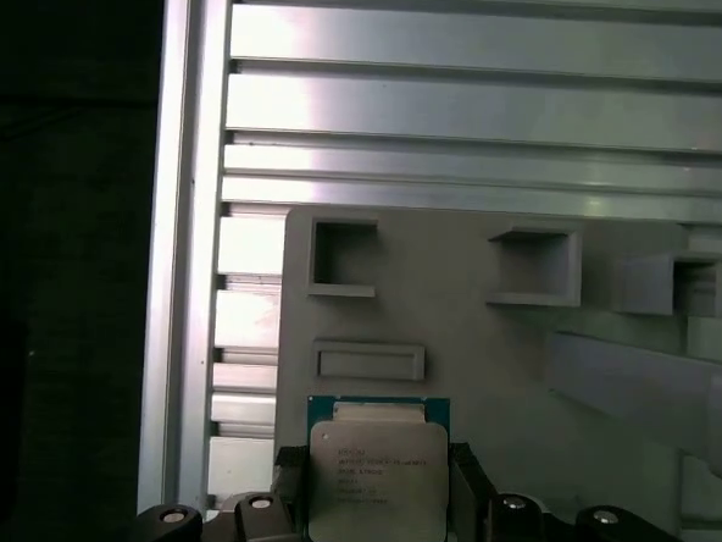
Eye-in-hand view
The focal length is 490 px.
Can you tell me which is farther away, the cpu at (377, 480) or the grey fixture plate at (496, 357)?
the grey fixture plate
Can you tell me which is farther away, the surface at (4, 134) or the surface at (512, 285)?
the surface at (4, 134)
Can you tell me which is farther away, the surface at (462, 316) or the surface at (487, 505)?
the surface at (462, 316)
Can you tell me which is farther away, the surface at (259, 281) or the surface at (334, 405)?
the surface at (259, 281)
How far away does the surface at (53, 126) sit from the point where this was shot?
43.3 inches
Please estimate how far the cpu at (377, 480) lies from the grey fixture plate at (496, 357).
5.2 inches
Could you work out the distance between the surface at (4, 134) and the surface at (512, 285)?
46.3 inches
